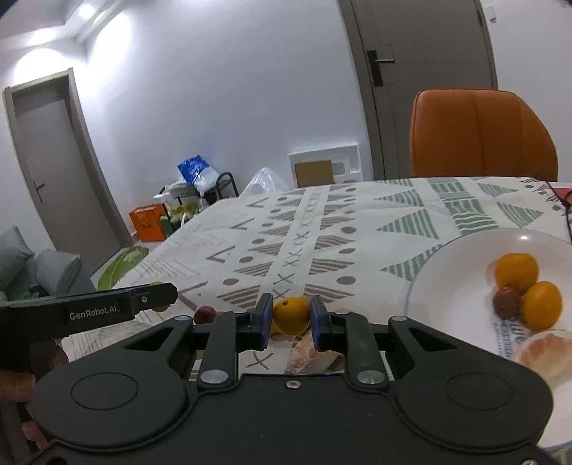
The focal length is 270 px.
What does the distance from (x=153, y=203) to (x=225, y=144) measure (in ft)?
3.364

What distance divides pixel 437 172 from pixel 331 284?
47.5cm

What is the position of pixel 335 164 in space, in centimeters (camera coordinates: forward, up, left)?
(163.9, 45.3, -26.7)

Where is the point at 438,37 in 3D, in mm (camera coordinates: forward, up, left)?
(1041, 1143, -831)

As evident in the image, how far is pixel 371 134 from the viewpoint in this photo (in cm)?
149.4

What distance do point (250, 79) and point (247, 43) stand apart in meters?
0.257

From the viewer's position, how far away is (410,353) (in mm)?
66

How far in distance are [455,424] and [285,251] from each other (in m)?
0.298

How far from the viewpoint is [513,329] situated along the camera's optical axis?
0.476 ft

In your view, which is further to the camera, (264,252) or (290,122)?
(290,122)

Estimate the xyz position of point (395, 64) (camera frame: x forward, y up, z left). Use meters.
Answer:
(1.222, 0.990, -0.589)

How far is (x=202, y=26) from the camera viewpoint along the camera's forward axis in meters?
1.343

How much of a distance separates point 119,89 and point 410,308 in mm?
2656

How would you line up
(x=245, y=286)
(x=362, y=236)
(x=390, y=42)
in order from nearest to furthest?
(x=245, y=286)
(x=362, y=236)
(x=390, y=42)

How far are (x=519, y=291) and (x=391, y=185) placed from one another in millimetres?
311

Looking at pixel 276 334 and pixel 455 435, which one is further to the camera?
pixel 276 334

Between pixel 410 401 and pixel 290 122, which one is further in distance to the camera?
pixel 290 122

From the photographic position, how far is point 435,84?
3.955ft

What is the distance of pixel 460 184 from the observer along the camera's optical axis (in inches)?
14.93

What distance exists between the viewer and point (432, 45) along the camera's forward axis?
3.548 ft

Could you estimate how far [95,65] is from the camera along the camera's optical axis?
164.0 cm

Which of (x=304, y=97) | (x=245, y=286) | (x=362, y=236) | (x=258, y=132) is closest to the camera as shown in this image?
(x=245, y=286)

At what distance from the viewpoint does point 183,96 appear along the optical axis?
167.1 cm
